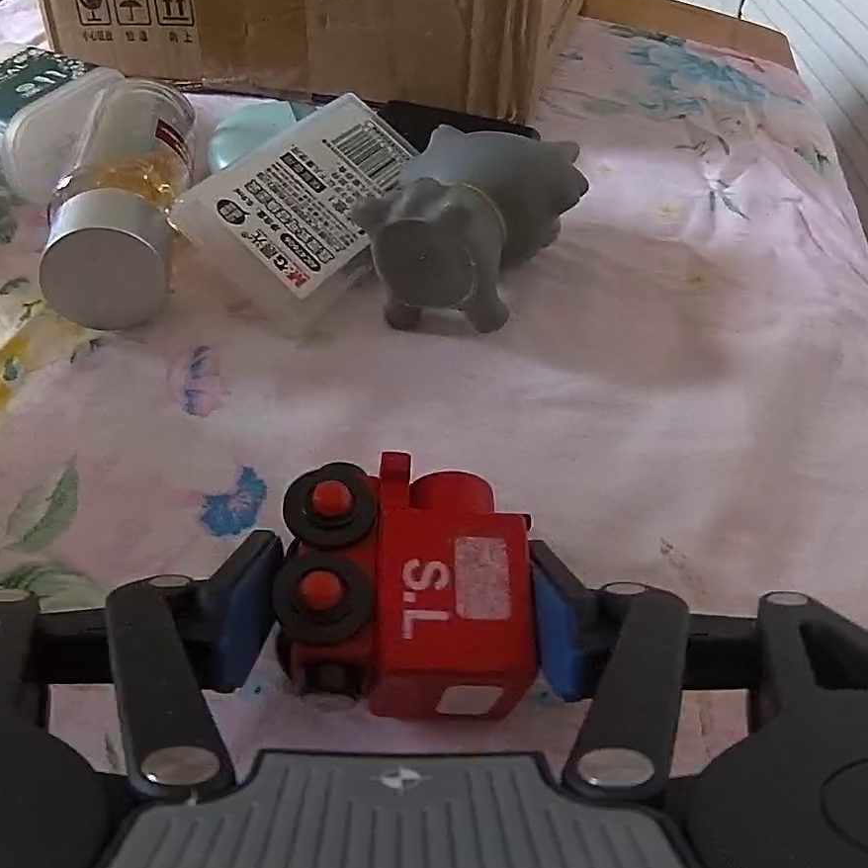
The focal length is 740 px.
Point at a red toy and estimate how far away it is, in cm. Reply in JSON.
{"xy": [400, 594], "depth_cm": 11.8}
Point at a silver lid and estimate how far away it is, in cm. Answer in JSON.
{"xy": [109, 246], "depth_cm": 19.0}
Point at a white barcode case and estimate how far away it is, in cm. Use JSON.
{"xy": [274, 223], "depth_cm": 21.5}
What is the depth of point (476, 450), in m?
0.189
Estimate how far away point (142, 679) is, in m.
0.071
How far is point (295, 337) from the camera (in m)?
0.214
